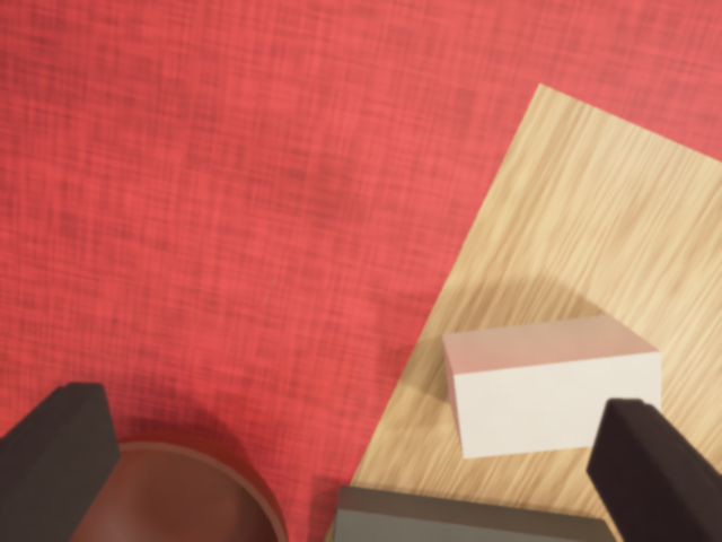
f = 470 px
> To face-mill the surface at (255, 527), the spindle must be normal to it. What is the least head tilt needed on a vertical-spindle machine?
~31 deg.
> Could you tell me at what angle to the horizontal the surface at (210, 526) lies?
~0 deg.
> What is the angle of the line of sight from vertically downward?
~15 deg.
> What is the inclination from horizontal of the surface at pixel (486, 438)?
~0 deg.
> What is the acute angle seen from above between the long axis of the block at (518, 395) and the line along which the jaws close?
~10 deg.
